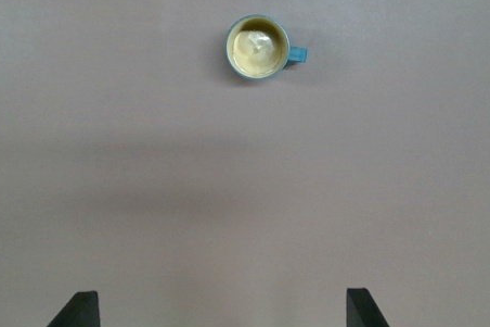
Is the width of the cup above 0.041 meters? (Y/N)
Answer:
Y
